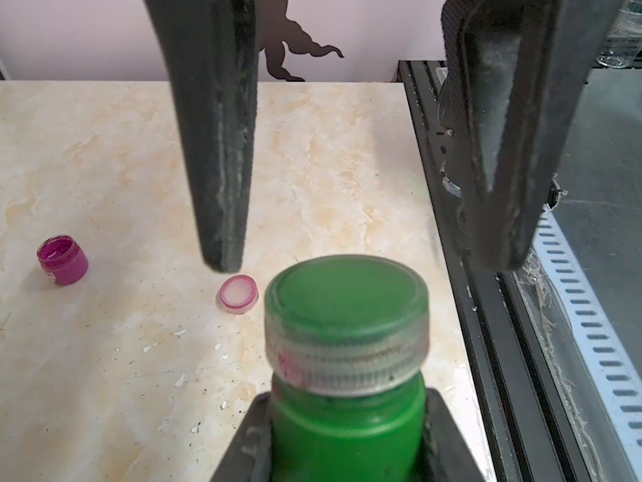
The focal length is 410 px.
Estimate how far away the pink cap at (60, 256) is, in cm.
37.0
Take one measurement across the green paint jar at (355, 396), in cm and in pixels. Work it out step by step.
Actual size ≈ 3.0 cm
Opposite edges: (272, 398), (424, 395)
Size in pixels = √((424 - 272)² + (398 - 395)²) = 152 px
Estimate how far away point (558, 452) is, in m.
0.29
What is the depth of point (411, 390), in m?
0.08
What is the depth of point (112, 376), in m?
0.32
